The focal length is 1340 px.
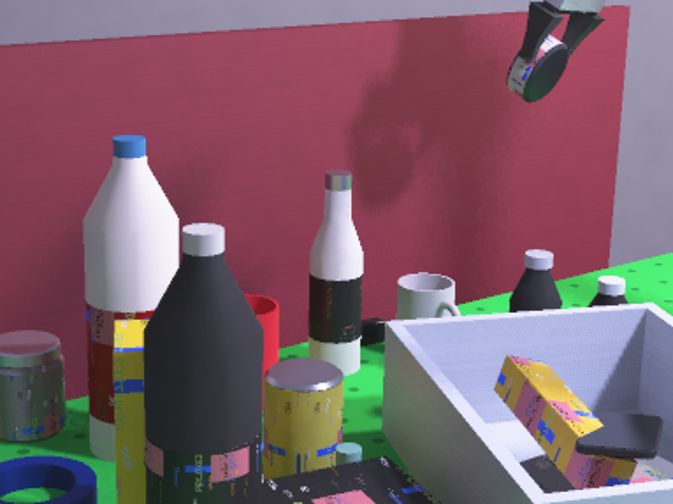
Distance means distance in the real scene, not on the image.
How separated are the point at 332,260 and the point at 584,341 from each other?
0.291 m

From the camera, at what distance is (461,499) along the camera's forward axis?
3.781 ft

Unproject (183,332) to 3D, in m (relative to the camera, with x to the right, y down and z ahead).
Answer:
(-0.109, 0.057, 0.965)

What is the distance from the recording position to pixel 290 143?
1805 mm

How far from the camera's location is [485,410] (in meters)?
1.401

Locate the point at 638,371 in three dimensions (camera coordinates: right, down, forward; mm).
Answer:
(326, 129, 1434)

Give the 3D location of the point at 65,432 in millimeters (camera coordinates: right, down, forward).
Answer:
(-272, 182, 1376)

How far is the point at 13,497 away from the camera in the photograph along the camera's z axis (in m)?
1.243

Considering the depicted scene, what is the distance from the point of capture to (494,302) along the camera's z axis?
5.848ft

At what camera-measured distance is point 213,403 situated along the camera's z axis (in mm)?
975

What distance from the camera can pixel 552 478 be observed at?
123.6cm

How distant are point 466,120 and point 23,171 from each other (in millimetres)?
692

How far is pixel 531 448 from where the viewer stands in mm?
1348

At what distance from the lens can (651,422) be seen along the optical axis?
1.219 meters
